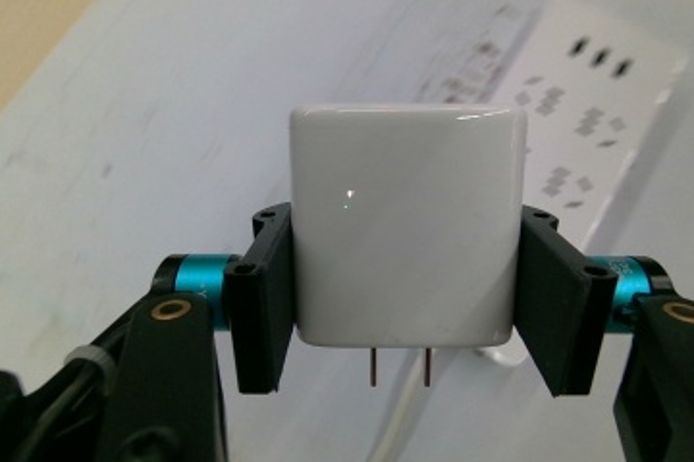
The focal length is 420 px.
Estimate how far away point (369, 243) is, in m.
0.091
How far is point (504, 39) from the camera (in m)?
0.284
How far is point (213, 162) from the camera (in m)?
0.273
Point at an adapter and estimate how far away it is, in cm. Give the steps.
Location: (405, 170)
Opposite edges: (408, 106), (408, 345)
Span in pixels = 345 - 106 = 239 px
Physical span ~ 5.3 cm
Distance = focal length * physical span / span in pixels = 420 * 5.3 / 239 = 9.3 cm
